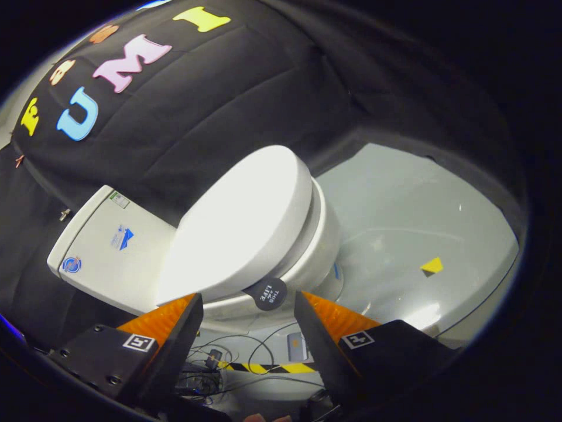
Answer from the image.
Depth reading at the point at (369, 299) in metres?
0.446
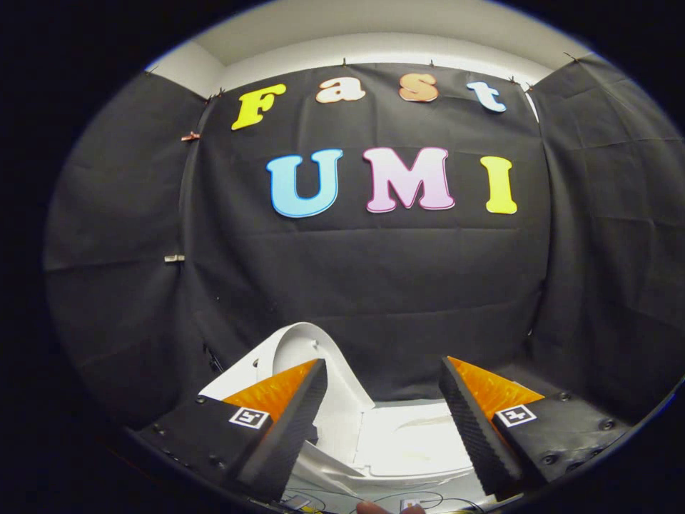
Depth reading at the point at (566, 230) in metres?
0.656
